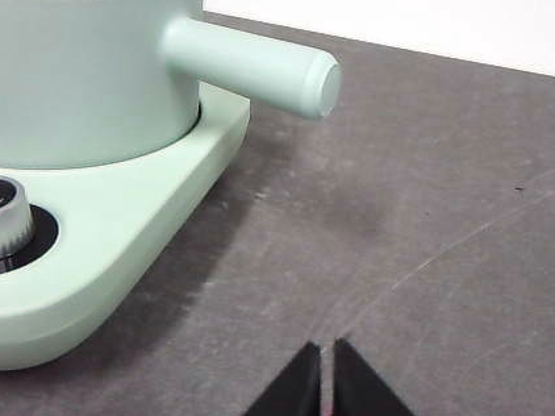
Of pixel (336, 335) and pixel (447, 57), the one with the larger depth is pixel (447, 57).
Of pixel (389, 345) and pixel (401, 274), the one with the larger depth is pixel (401, 274).
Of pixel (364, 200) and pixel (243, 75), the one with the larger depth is pixel (364, 200).
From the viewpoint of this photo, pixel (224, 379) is 26 cm away.
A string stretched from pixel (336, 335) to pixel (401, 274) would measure 7 cm.
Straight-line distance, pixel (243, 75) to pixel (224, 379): 14 cm.
